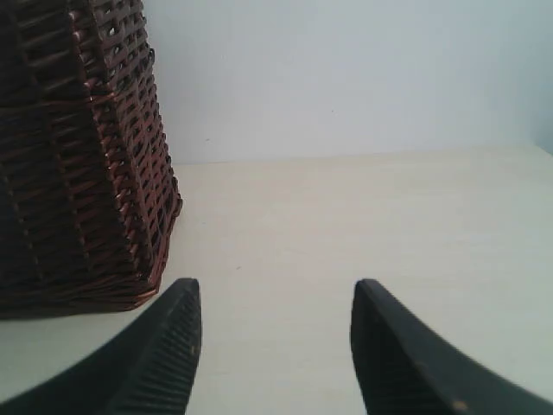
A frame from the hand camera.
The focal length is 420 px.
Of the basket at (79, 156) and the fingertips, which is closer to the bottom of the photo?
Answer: The fingertips are nearer the bottom of the photo than the basket at (79, 156).
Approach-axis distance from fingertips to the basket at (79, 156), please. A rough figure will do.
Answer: It's 0.23 meters.
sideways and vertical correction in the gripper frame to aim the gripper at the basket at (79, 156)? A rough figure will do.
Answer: Go 0.16 meters left and 0.02 meters down.
